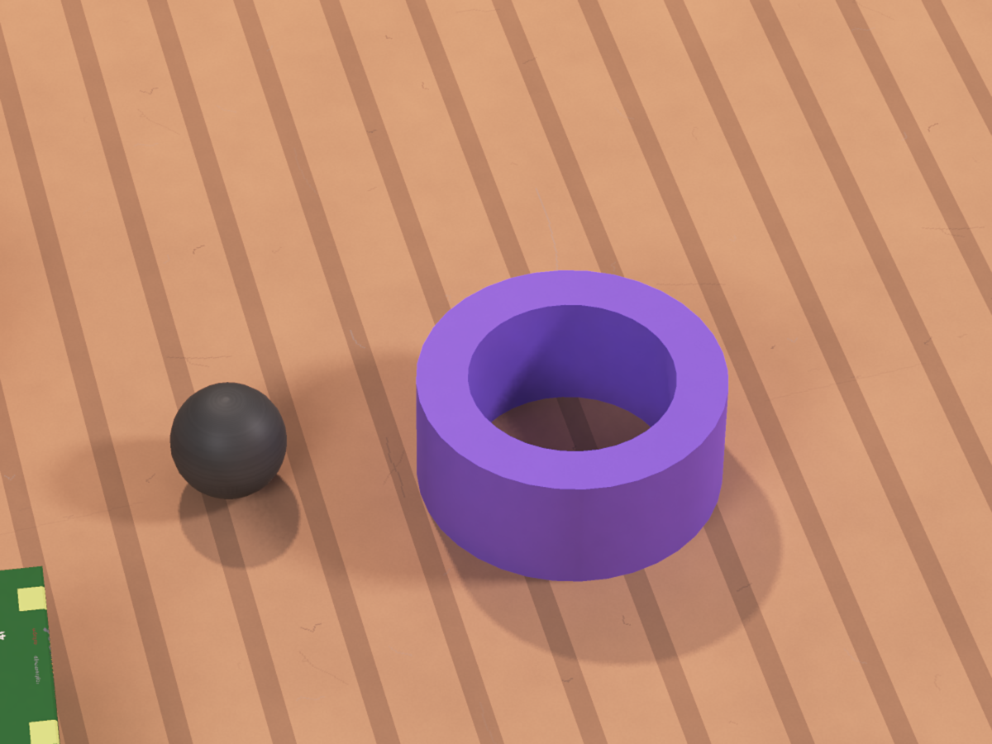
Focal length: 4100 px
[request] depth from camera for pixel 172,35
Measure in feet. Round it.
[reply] 6 feet
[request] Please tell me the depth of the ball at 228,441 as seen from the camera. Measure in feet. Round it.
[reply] 5 feet
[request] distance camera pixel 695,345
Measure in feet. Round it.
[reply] 5 feet
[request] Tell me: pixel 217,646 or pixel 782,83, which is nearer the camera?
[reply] pixel 217,646
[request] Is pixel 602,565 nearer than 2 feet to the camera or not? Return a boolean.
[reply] false
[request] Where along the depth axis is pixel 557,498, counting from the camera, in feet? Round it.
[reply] 5 feet
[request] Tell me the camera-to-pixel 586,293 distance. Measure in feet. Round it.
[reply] 5 feet
